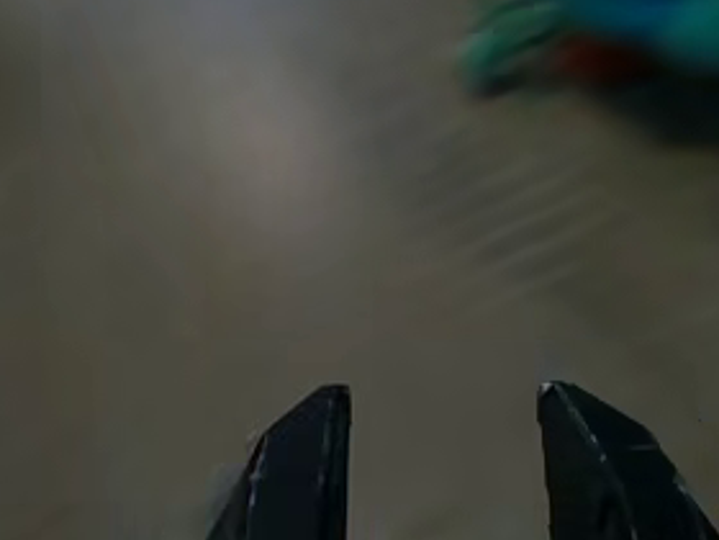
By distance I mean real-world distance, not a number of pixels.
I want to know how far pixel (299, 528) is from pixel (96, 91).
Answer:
roughly 258 mm
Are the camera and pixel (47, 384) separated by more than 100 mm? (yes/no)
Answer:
yes
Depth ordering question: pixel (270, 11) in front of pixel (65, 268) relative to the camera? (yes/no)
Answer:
no
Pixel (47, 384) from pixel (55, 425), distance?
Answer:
roughly 14 mm
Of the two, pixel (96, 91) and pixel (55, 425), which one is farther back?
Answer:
pixel (96, 91)
